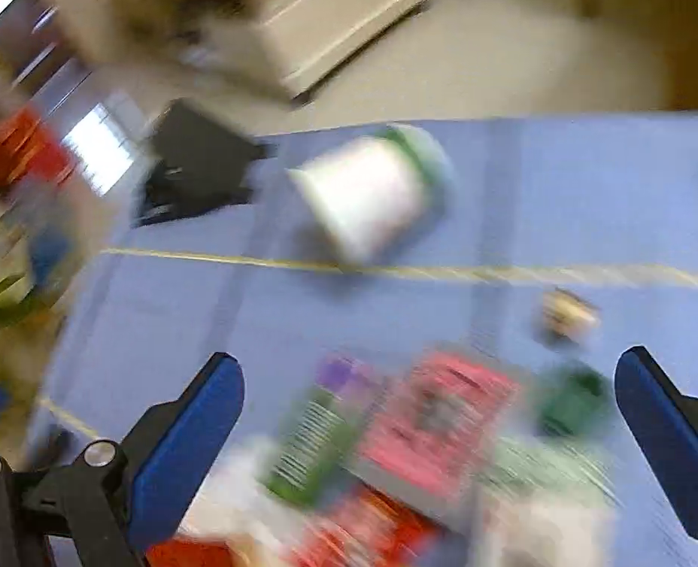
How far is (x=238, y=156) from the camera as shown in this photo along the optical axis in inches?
14.63

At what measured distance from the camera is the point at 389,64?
1193 millimetres

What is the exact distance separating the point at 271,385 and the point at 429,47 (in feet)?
3.894

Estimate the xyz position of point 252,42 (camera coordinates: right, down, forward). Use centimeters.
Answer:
(-29.8, -66.7, 117.3)

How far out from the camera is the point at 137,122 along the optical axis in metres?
1.725

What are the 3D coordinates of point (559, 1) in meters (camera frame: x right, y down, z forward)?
(0.599, -0.829, 1.077)

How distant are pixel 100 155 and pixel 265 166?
1.746 m

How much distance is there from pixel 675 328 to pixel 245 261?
0.886 feet

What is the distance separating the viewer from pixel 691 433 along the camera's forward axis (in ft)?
0.218

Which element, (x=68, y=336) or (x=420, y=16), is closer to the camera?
(x=68, y=336)

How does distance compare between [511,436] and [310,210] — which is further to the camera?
[310,210]

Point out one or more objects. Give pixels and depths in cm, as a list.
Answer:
- white box (536, 566): 13.9 cm
- gum bottle (318, 438): 21.5 cm
- card pack (438, 419): 19.2 cm

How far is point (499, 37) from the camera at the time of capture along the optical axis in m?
1.083

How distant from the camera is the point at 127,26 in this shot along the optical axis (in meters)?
2.596

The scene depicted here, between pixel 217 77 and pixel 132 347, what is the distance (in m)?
1.560

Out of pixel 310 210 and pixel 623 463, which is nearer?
pixel 623 463

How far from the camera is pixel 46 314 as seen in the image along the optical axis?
3.976 ft

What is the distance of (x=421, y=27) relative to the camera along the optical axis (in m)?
1.245
